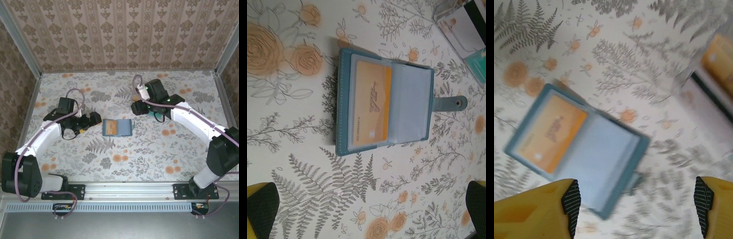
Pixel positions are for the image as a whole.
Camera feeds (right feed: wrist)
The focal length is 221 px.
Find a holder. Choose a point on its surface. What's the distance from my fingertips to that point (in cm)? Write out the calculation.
Where the fingertips would meet: pixel (637, 187), depth ≈ 9.3 cm
Holder: pixel (576, 148), depth ≈ 26.4 cm
Forward = object depth - fingertip depth = 26.4 - 9.3 = 17.1 cm
Right of the fingertips ≈ -7.1 cm
Down from the fingertips ≈ 1.8 cm
Distance = √(forward² + right² + down²) = √(17.1² + (-7.1)² + 1.8²) = 18.6 cm
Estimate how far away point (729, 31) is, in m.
0.204
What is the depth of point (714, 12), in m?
0.291
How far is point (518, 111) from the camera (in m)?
0.304
